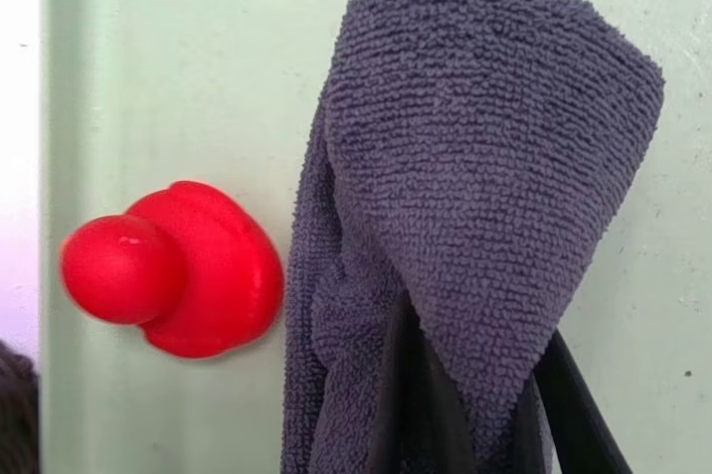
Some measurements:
Q1. Hit the dark grey terry towel near (491, 102) sideways toward the nearest side edge of the frame. Which way is that, right or left?
[A] right [B] left
A1. A

Q2. Which direction of camera yaw, left or right, would bring the red rubber duck closer to the middle of the image?
[A] left [B] right
A2. A

Q3. Which side of the red rubber duck would you tap to send it away from the middle of the picture, left or right?
[A] right [B] left
A3. A

